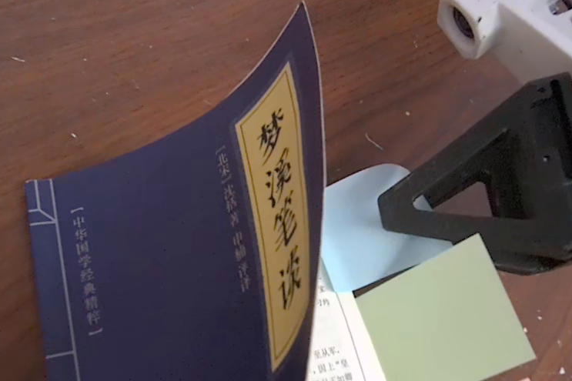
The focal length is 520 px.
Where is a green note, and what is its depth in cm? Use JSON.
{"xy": [440, 319], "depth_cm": 22.4}
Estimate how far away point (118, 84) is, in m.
0.24
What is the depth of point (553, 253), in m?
0.21
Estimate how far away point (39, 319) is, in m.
0.18
